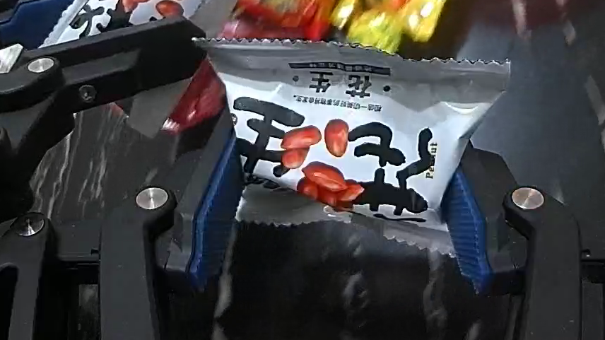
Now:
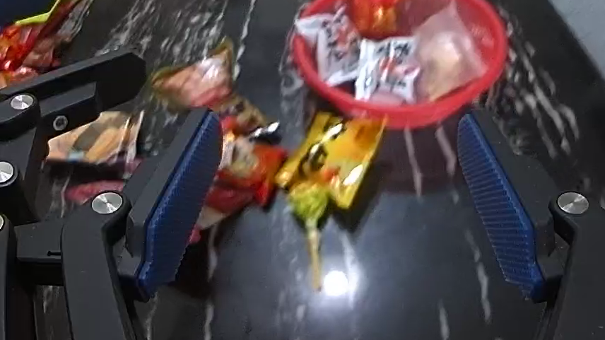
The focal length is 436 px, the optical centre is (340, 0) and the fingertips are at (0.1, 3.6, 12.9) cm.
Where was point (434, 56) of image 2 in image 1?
out of view
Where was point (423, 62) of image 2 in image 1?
out of view
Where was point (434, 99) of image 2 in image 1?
out of view
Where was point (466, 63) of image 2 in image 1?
out of view
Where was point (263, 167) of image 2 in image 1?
out of view
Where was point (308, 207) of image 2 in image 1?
[373, 44]
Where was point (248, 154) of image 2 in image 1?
out of view
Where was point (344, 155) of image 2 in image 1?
out of view
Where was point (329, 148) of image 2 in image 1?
out of view
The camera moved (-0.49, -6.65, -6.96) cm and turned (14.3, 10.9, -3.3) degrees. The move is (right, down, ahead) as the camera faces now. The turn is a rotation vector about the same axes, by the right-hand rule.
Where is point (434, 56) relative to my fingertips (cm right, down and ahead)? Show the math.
In image 1: out of view, so can't triangulate
Estimated depth ~ 36.1 cm
Right of the camera ~ 7.9 cm
Down from the camera ~ 4.8 cm
Offset = (right, down, depth) - fingertips = (7.9, 4.8, 36.1) - (0.1, 3.6, 12.9) = (7.8, 1.2, 23.2) cm
Between the fingers? no
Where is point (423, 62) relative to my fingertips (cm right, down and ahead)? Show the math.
In image 1: out of view, so can't triangulate
Estimated depth ~ 36.4 cm
Right of the camera ~ 7.1 cm
Down from the camera ~ 5.3 cm
Offset = (right, down, depth) - fingertips = (7.1, 5.3, 36.4) - (0.1, 3.6, 12.9) = (7.0, 1.7, 23.5) cm
Between the fingers? no
